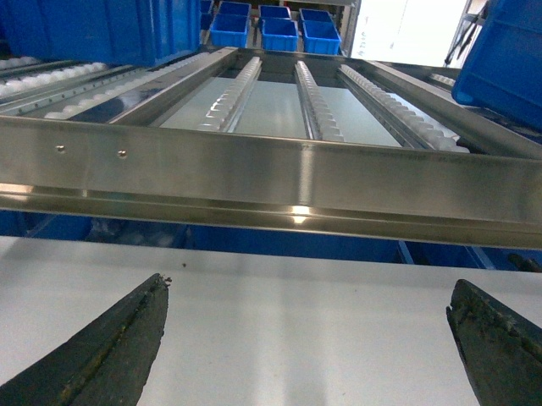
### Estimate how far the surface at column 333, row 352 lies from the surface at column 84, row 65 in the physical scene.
72.4 cm

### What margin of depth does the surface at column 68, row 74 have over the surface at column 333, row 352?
29.2 cm

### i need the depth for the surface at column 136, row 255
40.9 cm

